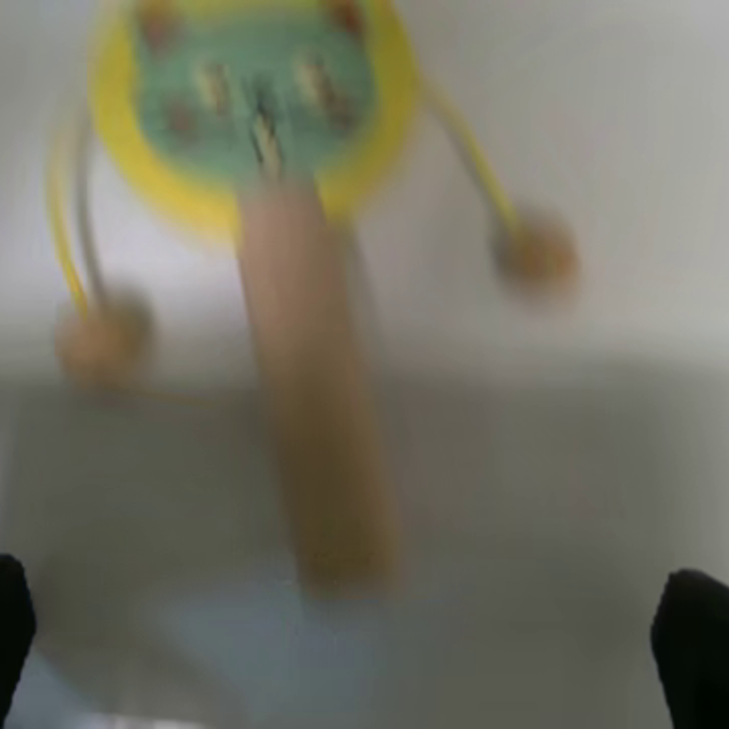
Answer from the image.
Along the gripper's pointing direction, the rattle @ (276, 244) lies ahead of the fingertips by 35 millimetres.
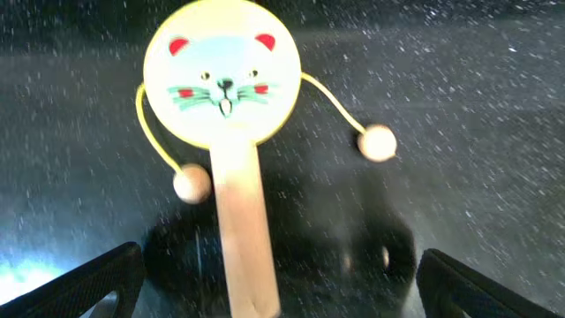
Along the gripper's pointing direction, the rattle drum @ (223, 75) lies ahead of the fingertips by 9 millimetres.
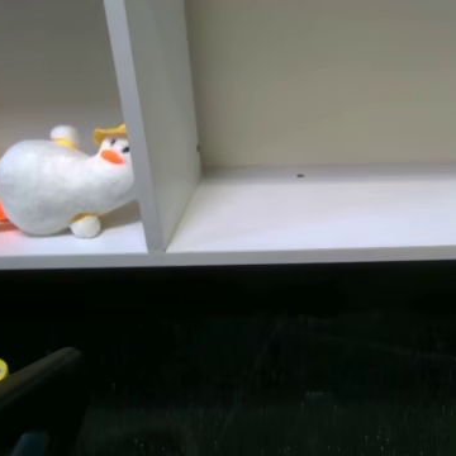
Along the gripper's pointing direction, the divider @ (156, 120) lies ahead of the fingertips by 233 millimetres.
